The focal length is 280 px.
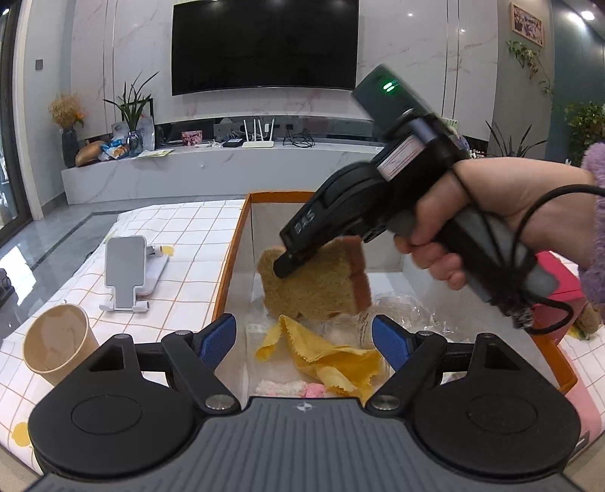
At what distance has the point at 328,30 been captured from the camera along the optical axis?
1.34 metres

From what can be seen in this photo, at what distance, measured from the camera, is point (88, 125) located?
1641 mm

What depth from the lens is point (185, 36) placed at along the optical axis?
130.7 cm

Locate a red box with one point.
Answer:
[560, 280]

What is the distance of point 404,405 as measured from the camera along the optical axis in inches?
2.28

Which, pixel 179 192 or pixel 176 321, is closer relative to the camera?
pixel 176 321

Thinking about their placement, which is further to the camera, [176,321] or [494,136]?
[494,136]

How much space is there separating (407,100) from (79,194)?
2.42 metres

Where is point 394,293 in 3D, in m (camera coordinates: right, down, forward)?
(0.116, 0.052, 0.344)

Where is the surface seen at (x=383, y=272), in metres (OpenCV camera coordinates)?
(0.112, 0.028, 0.386)

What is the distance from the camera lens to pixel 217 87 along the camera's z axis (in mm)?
1532

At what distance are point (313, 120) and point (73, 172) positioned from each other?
1.89 metres

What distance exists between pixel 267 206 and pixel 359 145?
1.64m

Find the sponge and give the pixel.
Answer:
(321,282)

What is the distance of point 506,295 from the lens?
14.5cm

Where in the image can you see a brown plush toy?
[588, 320]

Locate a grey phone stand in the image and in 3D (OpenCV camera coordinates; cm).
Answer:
(129, 273), at (-21.8, 2.6, 30.3)

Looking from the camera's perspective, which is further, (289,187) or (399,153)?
(289,187)

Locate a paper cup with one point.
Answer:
[57,348]

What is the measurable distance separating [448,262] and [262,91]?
6.101 ft

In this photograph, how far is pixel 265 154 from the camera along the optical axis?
1.63 meters

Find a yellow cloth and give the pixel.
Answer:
[333,356]

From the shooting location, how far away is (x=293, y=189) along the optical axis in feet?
5.73
